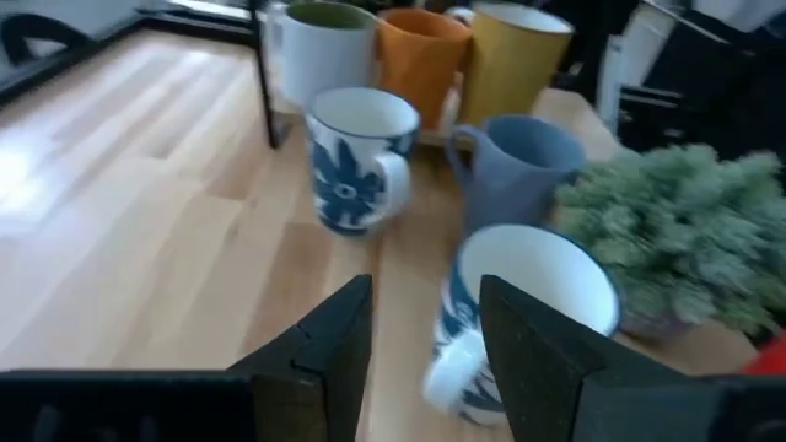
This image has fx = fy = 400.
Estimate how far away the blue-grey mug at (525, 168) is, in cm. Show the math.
True size ≈ 11.2 cm
Edge pixels: (460, 183), (585, 155)
Apparent size = √((585 − 460)² + (183 − 155)²) = 128 px
Distance = focal length × true size ÷ apparent size = 400 × 11.2 ÷ 128 = 35.0 cm
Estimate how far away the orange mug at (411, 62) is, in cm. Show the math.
True size ≈ 7.7 cm
Edge pixels: (379, 50), (453, 79)
Apparent size = √((453 − 379)² + (79 − 50)²) = 79 px
Distance = focal length × true size ÷ apparent size = 400 × 7.7 ÷ 79 = 39.0 cm
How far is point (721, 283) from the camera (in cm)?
22.7
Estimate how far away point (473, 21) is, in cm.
38.2
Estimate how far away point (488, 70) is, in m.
0.381
